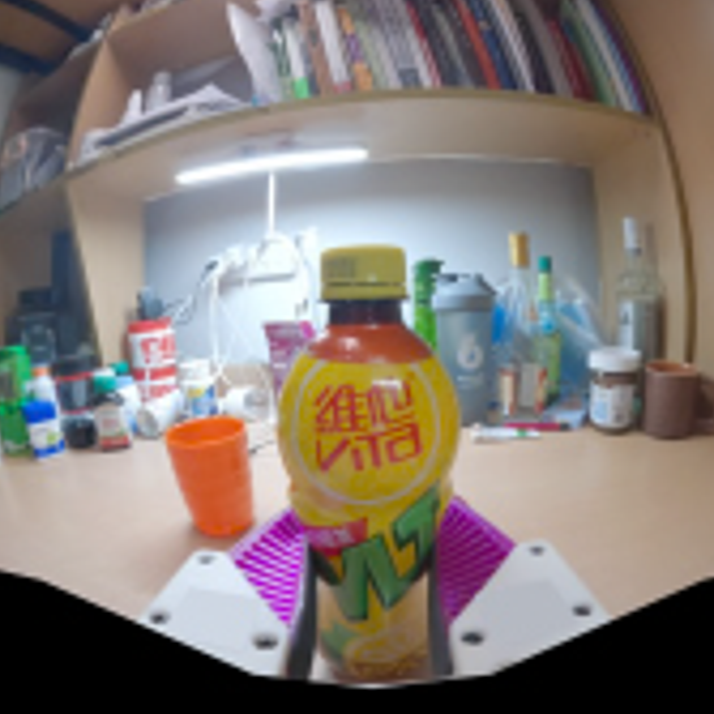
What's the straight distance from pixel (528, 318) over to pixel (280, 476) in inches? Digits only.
15.4

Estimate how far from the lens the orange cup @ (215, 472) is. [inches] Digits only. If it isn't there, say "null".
10.8

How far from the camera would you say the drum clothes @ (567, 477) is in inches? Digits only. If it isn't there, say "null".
null

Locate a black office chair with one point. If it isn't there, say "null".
null

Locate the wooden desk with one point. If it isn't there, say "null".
(622, 506)

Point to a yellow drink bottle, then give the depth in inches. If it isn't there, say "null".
(361, 463), 3.6in

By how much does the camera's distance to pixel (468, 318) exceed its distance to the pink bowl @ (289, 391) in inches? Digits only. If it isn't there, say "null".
null

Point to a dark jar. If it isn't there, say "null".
(613, 391)

